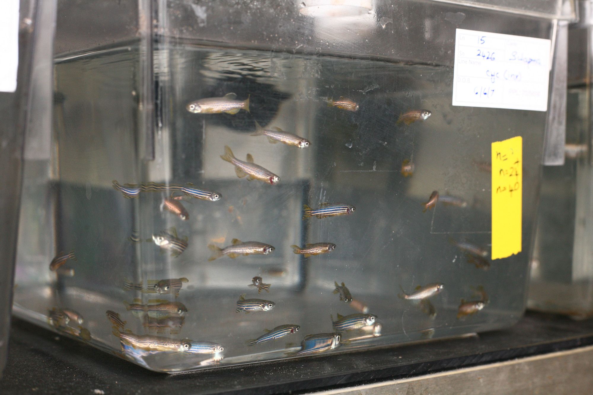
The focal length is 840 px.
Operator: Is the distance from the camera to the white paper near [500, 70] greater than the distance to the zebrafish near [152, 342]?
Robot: yes
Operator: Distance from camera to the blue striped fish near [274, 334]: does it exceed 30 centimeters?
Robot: yes
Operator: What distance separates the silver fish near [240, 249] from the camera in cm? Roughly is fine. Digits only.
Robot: 44
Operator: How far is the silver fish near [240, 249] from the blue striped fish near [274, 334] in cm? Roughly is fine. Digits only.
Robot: 5
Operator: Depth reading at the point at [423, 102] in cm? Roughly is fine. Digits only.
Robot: 49
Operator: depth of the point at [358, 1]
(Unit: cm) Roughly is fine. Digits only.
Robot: 47
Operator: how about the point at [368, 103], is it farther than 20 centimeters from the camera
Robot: yes
